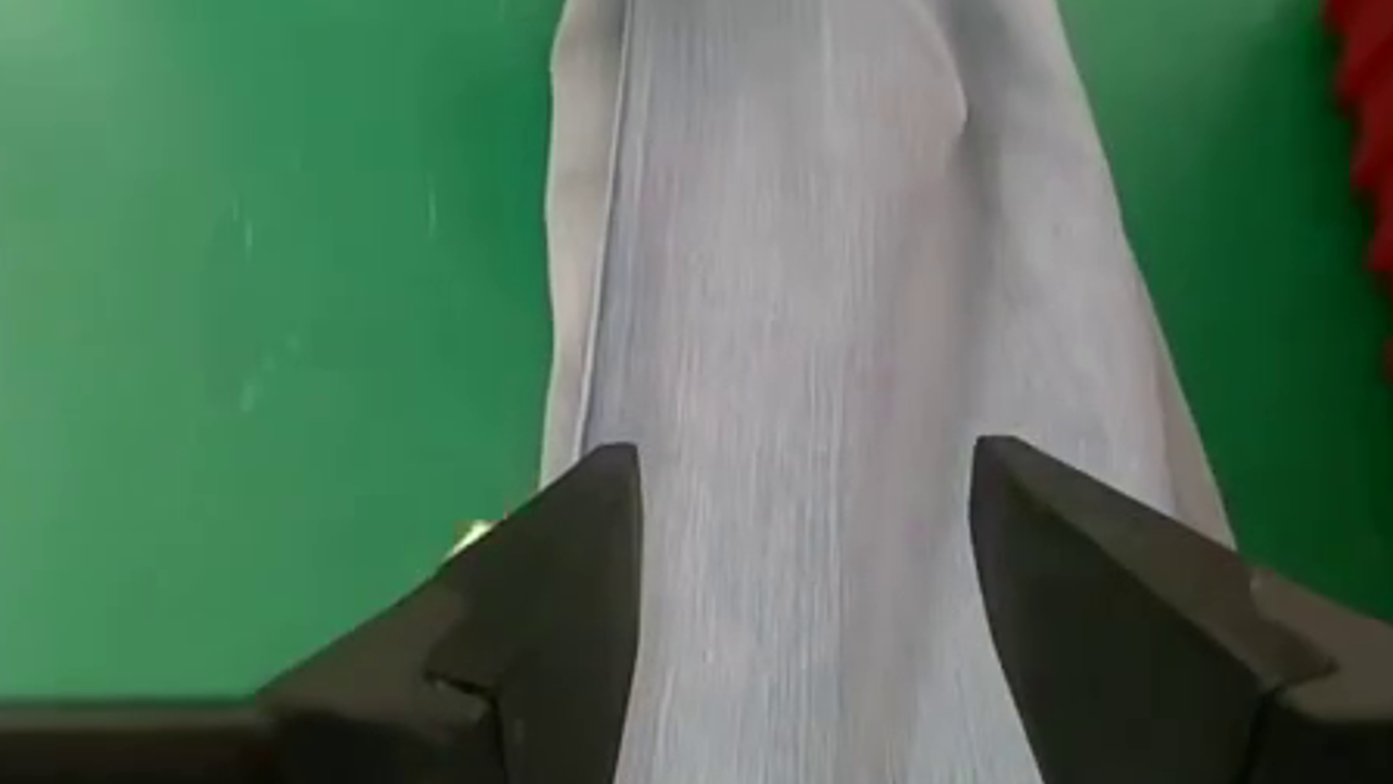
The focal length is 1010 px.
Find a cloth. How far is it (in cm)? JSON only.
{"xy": [850, 300], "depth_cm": 27.7}
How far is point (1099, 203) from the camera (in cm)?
29.1
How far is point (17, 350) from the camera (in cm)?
27.6
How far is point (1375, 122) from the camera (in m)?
0.31
